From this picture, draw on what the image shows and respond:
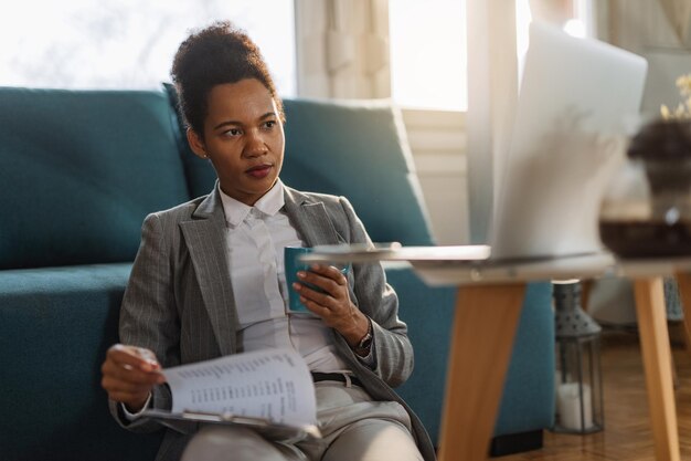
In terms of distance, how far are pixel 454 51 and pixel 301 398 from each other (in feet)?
8.14

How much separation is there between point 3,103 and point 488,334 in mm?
1414

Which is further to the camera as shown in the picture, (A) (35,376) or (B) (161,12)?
(B) (161,12)

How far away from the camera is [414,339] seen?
6.58ft

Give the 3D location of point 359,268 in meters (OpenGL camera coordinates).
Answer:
(0.02, -0.06, -1.48)

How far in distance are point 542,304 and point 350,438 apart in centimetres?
107

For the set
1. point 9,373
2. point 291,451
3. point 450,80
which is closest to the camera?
point 291,451

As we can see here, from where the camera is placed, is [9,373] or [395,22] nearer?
[9,373]

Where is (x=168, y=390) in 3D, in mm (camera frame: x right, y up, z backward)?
(-260, -235, -1335)

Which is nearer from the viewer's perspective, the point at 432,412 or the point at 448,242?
the point at 432,412

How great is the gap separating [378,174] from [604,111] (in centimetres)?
135

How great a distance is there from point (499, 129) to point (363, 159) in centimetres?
87

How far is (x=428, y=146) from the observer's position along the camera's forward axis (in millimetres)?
3127

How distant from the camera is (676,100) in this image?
3879 millimetres

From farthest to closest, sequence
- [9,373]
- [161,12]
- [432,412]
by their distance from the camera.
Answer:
[161,12], [432,412], [9,373]

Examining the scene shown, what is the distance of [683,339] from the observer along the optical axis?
369 cm

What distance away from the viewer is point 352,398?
1376 millimetres

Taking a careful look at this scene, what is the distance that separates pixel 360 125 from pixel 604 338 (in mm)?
1888

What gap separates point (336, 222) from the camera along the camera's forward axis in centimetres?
152

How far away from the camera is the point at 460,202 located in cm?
323

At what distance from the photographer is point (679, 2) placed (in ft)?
12.9

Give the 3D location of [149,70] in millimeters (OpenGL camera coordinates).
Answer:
(-600, 490, -2785)

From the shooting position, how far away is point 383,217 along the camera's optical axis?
7.57ft
